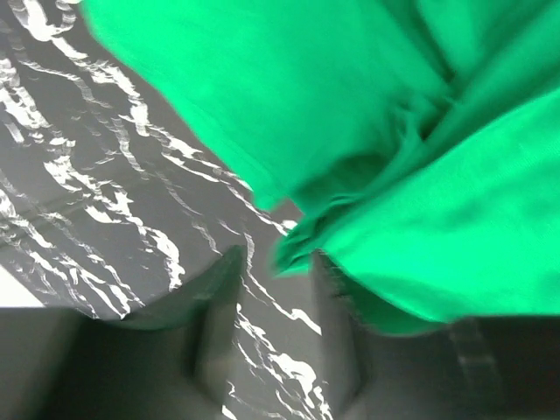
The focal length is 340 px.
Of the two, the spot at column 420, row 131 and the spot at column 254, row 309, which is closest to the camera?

the spot at column 420, row 131

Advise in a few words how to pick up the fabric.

Pinch a raised fold gently

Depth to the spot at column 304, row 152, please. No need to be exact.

about 183 millimeters

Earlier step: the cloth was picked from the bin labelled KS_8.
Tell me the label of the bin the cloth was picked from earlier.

The cloth was picked from the bin labelled KS_8.

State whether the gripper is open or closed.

Open

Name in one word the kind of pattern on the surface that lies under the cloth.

Marble

